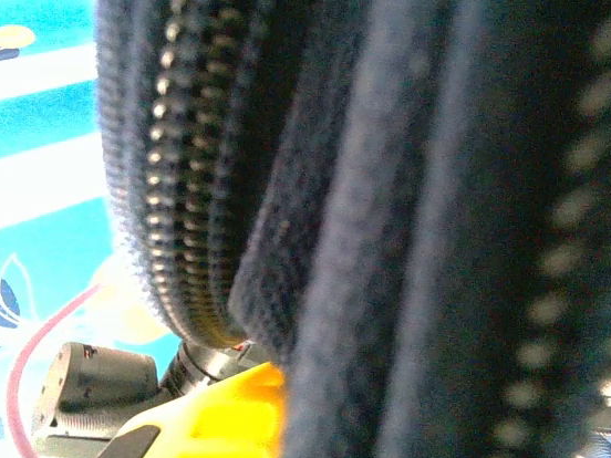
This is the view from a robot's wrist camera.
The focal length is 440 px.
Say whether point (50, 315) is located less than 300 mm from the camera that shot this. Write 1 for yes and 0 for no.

0

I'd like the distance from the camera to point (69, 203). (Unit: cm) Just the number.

74.0

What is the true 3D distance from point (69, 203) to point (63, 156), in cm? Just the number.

8.2

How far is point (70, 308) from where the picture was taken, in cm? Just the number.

71.9

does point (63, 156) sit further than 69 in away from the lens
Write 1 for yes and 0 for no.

0

